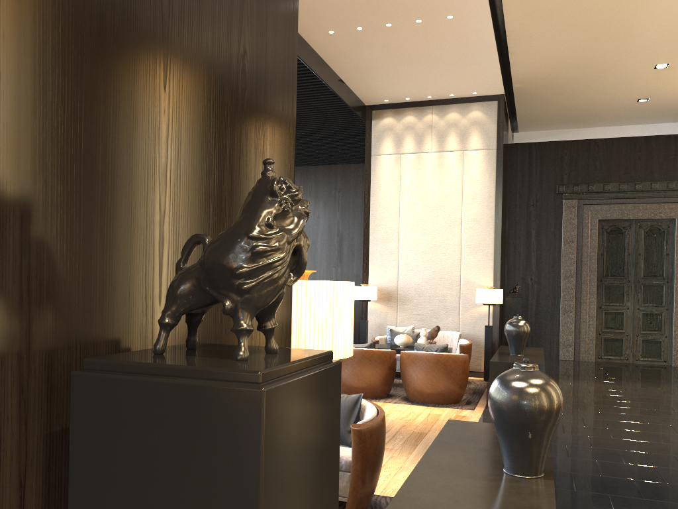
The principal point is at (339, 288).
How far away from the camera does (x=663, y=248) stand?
10762mm

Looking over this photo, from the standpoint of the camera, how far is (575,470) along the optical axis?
4.26 meters

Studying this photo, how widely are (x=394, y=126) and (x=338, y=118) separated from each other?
2.93 ft

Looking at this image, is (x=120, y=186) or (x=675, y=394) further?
(x=675, y=394)

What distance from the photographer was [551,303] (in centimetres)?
1122

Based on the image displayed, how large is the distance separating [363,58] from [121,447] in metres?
7.45

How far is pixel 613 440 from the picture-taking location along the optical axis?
16.9 ft

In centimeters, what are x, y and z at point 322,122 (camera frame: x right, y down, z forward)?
(-26, -268, 943)

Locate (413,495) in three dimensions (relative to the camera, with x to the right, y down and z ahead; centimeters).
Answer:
(28, 78, 222)

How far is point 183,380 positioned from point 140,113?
43 cm

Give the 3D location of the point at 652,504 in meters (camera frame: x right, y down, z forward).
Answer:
(1.93, 1.32, 3.62)

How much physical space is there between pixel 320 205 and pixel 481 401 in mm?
7020

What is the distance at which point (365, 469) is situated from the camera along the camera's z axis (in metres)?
3.19

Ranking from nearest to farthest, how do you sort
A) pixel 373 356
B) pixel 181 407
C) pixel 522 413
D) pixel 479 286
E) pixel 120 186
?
pixel 181 407 → pixel 120 186 → pixel 522 413 → pixel 373 356 → pixel 479 286

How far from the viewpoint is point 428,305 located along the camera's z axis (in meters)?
8.97

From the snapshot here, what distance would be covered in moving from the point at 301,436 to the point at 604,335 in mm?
11583

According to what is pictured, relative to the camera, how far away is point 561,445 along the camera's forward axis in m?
4.94

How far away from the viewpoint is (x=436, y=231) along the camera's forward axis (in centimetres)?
894

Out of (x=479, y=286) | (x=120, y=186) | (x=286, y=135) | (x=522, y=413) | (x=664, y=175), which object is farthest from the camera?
(x=664, y=175)

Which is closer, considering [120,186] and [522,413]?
[120,186]

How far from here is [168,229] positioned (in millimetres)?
904

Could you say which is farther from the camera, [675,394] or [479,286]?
[479,286]

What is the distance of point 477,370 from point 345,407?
556 cm
